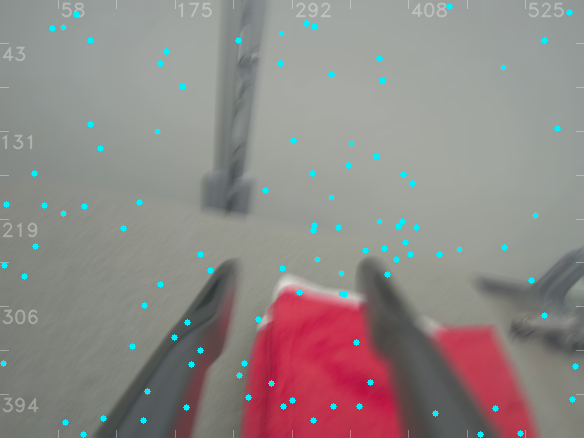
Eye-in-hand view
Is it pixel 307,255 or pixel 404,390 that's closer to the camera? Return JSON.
{"result": "pixel 404,390"}
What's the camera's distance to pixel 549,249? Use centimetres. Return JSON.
{"result_cm": 83.4}
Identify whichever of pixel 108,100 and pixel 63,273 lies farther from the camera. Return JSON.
{"result": "pixel 108,100"}
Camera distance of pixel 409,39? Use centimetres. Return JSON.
{"result_cm": 51.3}
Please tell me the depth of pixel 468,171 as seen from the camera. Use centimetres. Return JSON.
{"result_cm": 67.9}
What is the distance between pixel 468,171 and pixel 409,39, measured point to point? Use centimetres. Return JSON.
{"result_cm": 32.8}
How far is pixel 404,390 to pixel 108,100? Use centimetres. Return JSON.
{"result_cm": 69.4}
